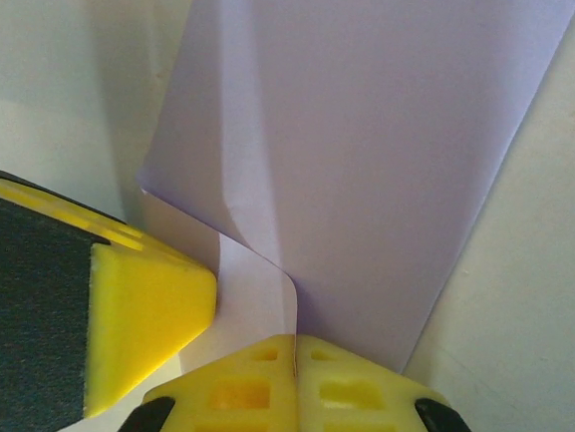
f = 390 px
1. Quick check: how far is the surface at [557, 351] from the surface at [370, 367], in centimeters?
It's about 3.3cm.
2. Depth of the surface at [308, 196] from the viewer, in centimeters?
The camera is 9.6cm from the surface at [308, 196].
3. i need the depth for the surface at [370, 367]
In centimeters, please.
Somewhere near 7.4cm.
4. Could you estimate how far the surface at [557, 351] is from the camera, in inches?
Estimated at 2.7in.
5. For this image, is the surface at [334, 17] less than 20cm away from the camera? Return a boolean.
True
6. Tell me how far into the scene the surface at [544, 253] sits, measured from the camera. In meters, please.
0.069m, roughly.
